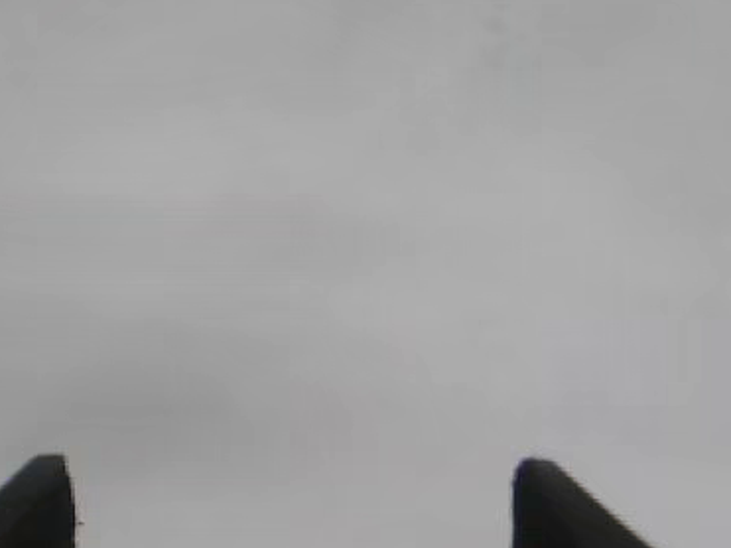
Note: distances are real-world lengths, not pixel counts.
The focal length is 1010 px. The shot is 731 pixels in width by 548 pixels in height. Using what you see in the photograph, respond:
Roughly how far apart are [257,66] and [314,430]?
0.16m

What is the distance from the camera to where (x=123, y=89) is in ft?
1.32

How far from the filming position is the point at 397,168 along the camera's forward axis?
395mm

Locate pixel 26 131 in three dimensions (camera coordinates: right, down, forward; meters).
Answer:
(-0.133, -0.056, 0.389)

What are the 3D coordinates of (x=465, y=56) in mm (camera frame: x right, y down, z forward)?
(42, -92, 429)

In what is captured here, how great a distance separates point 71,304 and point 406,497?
0.13m

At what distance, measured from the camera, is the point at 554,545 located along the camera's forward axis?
0.347 feet

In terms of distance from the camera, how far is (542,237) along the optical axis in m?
0.39

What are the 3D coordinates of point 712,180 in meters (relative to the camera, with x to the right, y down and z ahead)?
(0.134, -0.037, 0.406)

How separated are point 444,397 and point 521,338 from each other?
0.04 metres

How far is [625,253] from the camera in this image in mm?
385

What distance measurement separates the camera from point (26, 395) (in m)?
0.33

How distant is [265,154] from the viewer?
15.49 inches

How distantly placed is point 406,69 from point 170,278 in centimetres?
13.7

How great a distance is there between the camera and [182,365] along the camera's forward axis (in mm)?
345

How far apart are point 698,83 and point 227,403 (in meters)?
0.24

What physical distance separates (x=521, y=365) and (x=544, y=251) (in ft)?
0.16

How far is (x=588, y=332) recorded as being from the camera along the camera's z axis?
366 mm
